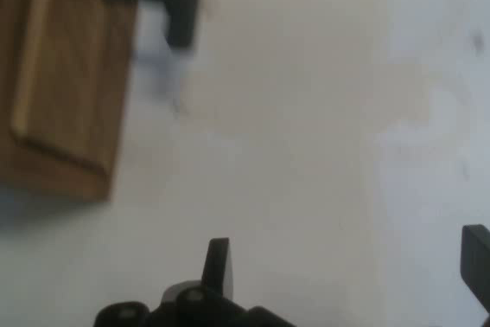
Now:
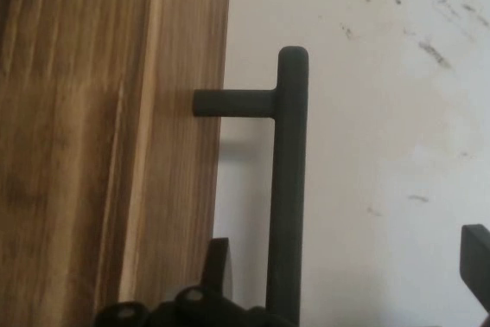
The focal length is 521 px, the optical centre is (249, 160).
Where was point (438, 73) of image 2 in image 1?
out of view
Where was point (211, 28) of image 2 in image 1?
out of view
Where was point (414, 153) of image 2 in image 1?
out of view
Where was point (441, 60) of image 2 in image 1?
out of view
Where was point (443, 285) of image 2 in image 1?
[333, 4]
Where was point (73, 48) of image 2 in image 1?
out of view
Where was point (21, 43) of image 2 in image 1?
out of view
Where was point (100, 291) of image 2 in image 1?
out of view
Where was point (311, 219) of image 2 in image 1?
out of view
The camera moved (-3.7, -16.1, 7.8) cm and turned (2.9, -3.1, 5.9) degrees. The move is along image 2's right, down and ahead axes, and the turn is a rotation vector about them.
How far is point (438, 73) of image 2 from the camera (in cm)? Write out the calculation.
Match in image 1: out of view, so can't triangulate
Estimated depth ≈ 30.7 cm
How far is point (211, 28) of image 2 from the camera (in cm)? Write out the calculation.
Match in image 1: out of view, so can't triangulate
Estimated depth ≈ 29.0 cm
